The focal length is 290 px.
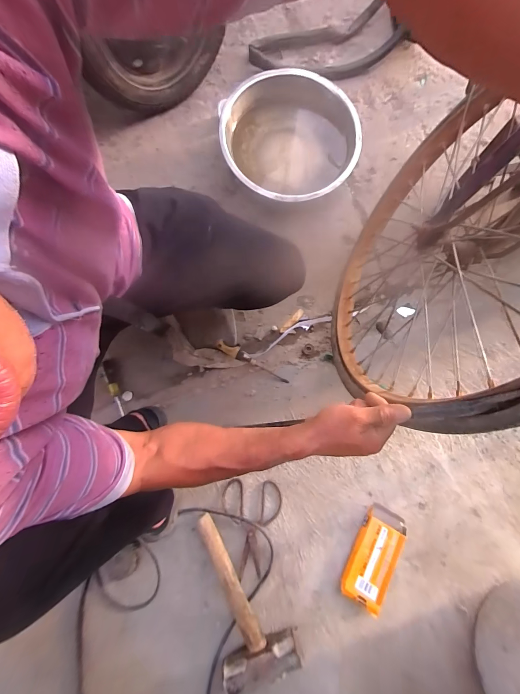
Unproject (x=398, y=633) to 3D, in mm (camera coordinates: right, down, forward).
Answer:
(305, 630, 634)

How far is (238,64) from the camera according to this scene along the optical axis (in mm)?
944

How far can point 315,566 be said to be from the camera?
0.59m

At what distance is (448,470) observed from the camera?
640 mm

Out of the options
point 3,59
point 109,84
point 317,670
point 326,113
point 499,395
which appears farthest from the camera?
point 326,113

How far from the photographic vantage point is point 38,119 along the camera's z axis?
152 mm

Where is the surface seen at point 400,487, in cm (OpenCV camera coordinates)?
(30.9, 31.0, 63.6)

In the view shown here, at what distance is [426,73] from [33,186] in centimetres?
129.7

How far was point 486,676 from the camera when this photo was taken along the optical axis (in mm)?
514

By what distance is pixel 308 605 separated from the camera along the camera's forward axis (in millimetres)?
577

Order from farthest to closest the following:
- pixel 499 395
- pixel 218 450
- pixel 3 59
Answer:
pixel 218 450 → pixel 499 395 → pixel 3 59

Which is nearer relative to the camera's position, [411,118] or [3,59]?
[3,59]

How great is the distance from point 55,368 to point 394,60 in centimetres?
131.9

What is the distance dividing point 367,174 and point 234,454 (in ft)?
3.01

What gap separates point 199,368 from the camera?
2.571 feet

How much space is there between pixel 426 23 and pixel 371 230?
1.698 feet

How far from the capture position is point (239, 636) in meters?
0.56

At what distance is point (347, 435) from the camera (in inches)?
13.59

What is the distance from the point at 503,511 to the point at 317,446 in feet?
1.87

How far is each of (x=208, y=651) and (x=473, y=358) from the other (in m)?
0.86

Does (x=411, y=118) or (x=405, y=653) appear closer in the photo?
(x=405, y=653)

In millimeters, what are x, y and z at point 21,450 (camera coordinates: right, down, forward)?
(-196, 85, 237)

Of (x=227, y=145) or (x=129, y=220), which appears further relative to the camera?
(x=227, y=145)
